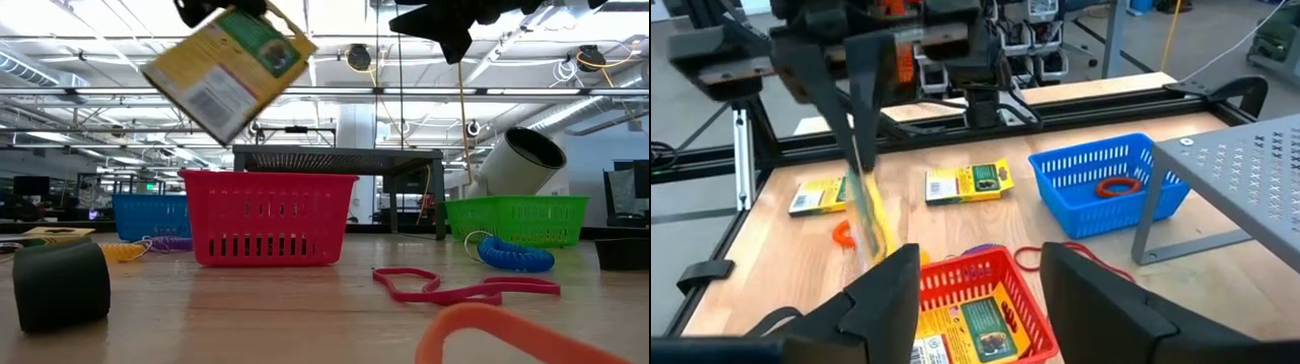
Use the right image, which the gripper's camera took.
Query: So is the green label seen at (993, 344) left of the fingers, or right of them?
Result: right
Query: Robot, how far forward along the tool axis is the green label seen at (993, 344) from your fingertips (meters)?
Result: 0.162 meters
